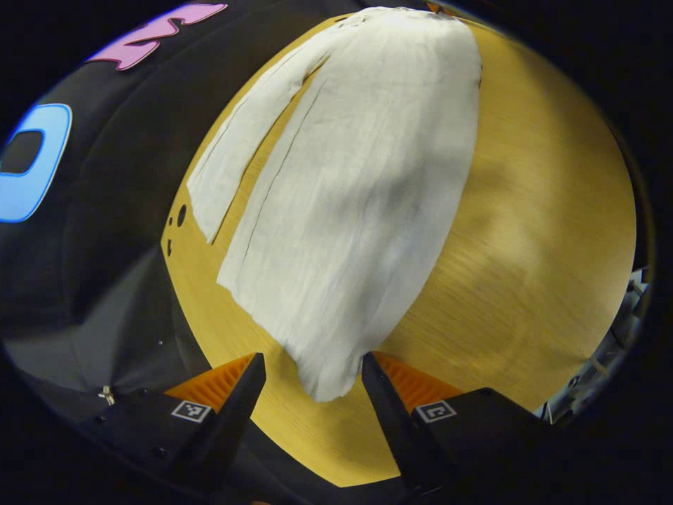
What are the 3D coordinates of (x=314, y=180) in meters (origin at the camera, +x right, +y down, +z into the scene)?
(-0.018, -0.072, 0.187)

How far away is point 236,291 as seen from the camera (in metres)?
0.228

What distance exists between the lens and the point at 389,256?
0.140 meters

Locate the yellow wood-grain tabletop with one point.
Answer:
(533, 231)

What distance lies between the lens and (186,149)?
1.392ft

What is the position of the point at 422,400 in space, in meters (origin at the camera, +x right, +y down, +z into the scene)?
(0.042, 0.076, 0.076)

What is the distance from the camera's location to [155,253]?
1.629 feet

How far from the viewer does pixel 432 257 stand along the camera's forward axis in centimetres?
12.8

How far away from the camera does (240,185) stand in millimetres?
266

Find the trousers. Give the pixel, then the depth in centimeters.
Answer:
(350, 210), 16.1 centimeters

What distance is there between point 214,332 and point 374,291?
230 millimetres

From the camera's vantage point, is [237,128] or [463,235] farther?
[237,128]

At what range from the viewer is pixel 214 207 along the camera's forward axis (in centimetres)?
30.2

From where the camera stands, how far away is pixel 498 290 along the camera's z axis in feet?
0.339

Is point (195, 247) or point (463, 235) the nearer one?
point (463, 235)

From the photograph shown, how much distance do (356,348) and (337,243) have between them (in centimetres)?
8.7

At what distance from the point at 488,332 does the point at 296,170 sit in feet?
0.712

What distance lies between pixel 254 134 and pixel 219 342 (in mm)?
336

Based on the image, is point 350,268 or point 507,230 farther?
point 350,268
